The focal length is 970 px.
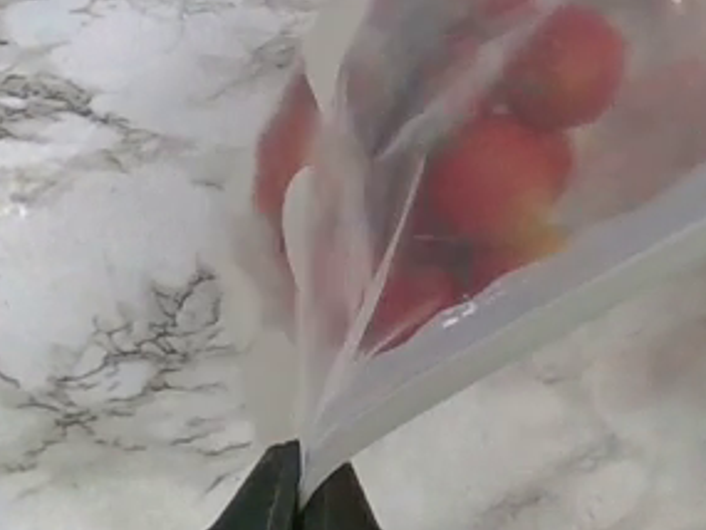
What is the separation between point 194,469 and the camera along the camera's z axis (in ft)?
1.215

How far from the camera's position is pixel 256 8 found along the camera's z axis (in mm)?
373

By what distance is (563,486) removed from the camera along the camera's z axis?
0.403 metres

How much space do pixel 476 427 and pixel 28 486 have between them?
0.581ft

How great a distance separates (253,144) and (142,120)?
4.2 cm

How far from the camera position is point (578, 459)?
40.5 centimetres

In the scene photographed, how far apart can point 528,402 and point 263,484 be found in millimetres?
292

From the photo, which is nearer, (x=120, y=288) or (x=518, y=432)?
(x=120, y=288)

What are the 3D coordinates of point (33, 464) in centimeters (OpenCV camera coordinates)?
(-11.9, 7.5, 35.7)

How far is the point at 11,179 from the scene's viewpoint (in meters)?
0.355

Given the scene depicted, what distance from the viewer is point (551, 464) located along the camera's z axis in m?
0.402

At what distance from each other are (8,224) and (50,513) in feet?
0.358

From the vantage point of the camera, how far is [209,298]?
371mm

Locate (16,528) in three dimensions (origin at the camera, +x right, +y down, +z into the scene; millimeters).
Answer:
(-126, 99, 356)

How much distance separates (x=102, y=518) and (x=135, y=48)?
0.176 m

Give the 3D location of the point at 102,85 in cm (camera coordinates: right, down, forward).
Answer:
(-9.2, -6.5, 36.1)

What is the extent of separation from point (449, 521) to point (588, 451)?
0.067 m

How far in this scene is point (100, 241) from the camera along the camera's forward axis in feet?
1.186

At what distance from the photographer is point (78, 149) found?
0.360 metres
